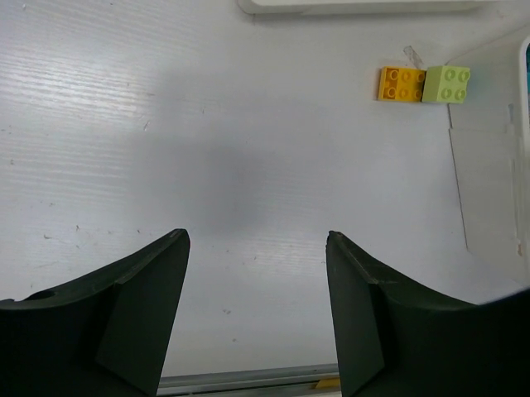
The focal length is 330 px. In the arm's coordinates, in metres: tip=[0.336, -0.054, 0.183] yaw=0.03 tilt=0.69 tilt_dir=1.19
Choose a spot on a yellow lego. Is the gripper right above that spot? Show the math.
Yellow lego: pixel (400, 84)
Going straight down, the gripper lands at: (203, 175)
Error right in the image ≈ 0.195 m
Error up in the image ≈ 0.085 m
Image right, in the arm's axes = (cos(yaw), sin(yaw)) = (cos(0.03), sin(0.03)) = (1.000, 0.030)
Image up, in the arm's axes = (-sin(yaw), cos(yaw)) = (-0.030, 1.000)
Move = error right × image right + error up × image up = 0.195 × (1.000, 0.030) + 0.085 × (-0.030, 1.000) = (0.192, 0.091) m
Target = tip + move = (0.336, -0.054) + (0.192, 0.091) = (0.528, 0.037) m
Distance to move = √(0.192² + 0.091²) = 0.212 m
Lined up (within 0.02 m)? 0.212 ≥ 0.02, so no
